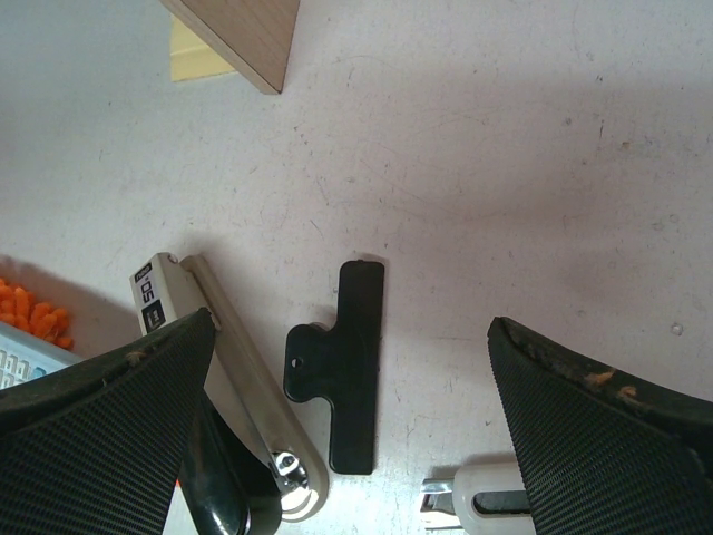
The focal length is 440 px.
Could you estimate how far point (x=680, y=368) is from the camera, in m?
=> It's about 0.171m away.
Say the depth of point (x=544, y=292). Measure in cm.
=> 19.2cm from the camera.
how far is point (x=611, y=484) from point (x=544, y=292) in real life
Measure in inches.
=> My estimate is 5.0in.
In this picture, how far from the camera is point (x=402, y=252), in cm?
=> Approximately 21.7cm.
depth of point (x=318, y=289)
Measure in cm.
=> Somewhere near 23.0cm.
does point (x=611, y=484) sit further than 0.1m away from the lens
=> Nope
